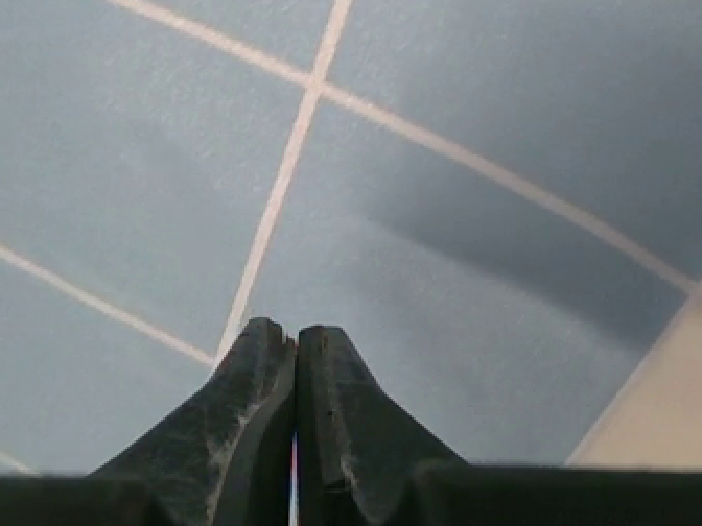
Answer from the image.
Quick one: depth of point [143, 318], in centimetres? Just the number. 22.2
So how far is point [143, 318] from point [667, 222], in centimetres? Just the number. 13.3
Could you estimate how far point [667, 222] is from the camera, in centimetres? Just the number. 16.8
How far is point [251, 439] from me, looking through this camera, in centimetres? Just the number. 9.0
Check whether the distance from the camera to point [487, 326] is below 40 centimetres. Yep
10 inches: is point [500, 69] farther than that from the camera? Nope
